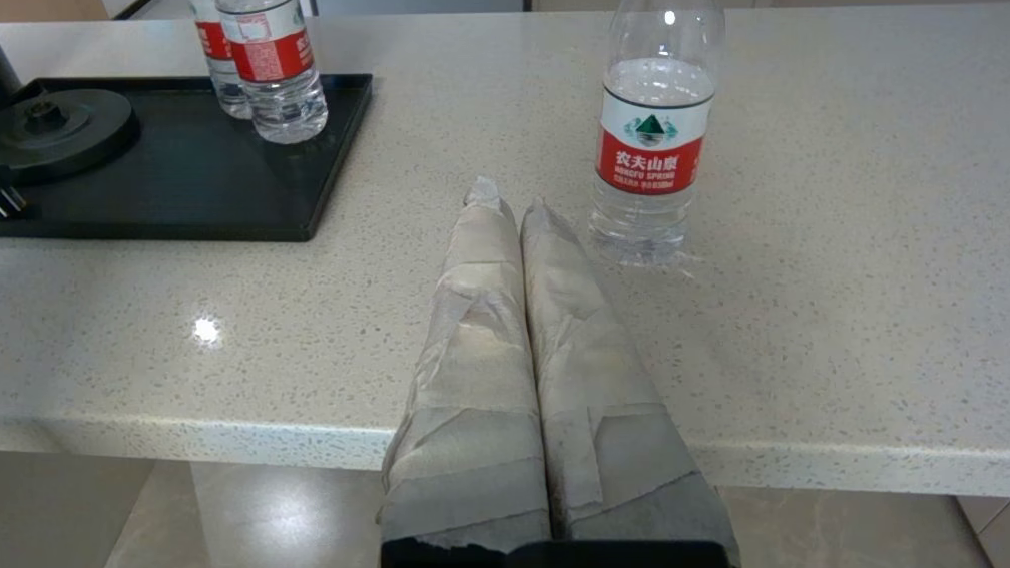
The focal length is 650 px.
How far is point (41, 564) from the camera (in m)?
1.046
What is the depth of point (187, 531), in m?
1.243
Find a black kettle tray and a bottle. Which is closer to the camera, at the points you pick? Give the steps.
Black kettle tray: at (202, 183), depth ≈ 51.2 cm
Bottle: at (670, 20), depth ≈ 32.3 cm
Depths: 32.3 < 51.2
Closer: bottle
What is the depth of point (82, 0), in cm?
273.4
